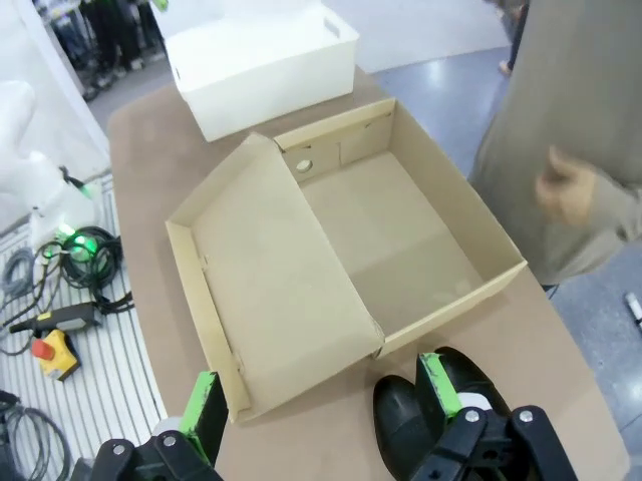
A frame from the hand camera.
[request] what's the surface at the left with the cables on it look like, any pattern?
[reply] It's a light surface with parallel ridges or grooves running along it.
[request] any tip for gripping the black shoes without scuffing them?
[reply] Grip gently, avoid scraping the toes.
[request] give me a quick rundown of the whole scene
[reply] A brown table holds an open cardboard box, a white bin and a pair of black shoes, with two black and green gripper parts at the bottom edge. On the left there's a ridged surface with cables and a yellow device with a red button. A person in a grey-brown top stands at the right.
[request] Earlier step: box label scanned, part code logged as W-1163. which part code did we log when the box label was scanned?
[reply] The part code logged was W-1163.
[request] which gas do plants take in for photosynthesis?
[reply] Carbon dioxide
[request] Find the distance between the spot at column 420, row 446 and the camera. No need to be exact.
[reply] 0.38 m
